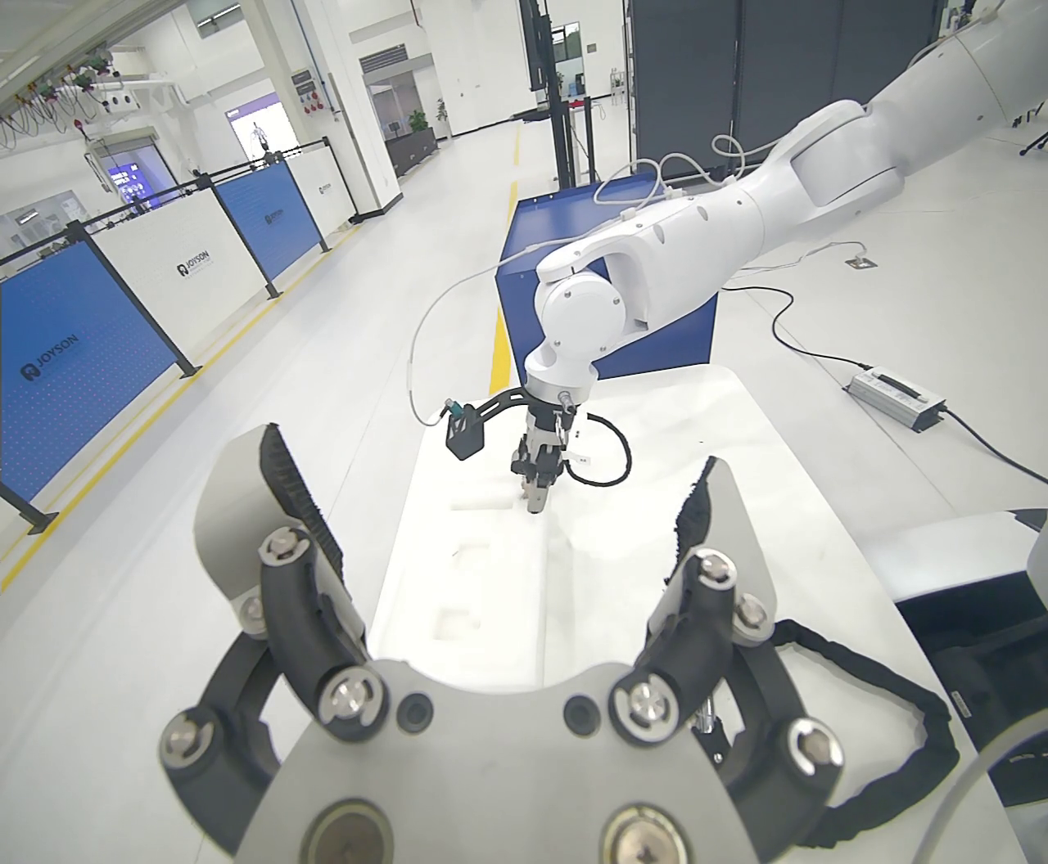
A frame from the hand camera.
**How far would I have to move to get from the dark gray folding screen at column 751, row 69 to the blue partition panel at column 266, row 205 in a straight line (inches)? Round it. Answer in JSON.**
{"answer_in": 188}

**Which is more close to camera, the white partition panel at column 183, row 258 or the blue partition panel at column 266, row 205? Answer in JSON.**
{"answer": "white partition panel"}

